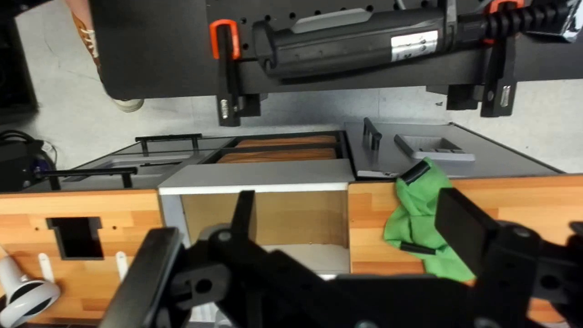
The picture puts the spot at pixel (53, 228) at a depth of 63.1 cm.
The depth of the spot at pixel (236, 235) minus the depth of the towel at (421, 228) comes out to -38.0 cm.
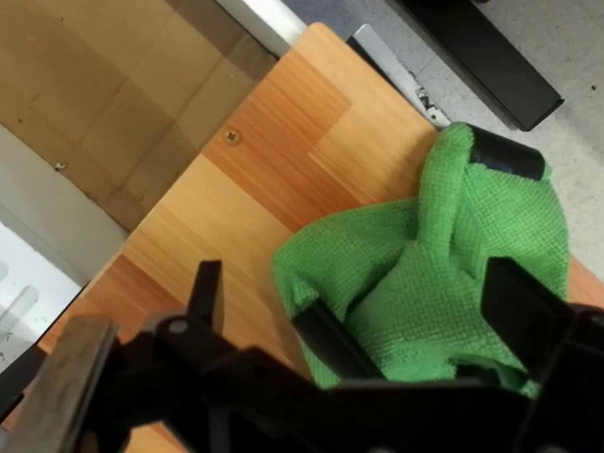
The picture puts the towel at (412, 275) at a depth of 19.5 cm.
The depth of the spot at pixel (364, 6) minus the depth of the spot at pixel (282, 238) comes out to 53.1 cm.
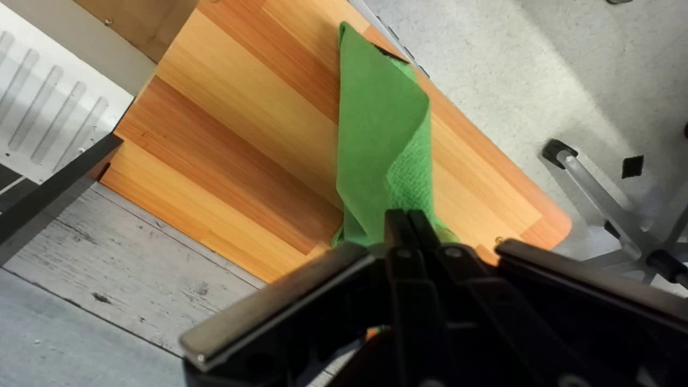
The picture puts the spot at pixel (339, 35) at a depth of 30.5 cm.
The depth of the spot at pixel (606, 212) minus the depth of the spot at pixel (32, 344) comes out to 80.7 cm.
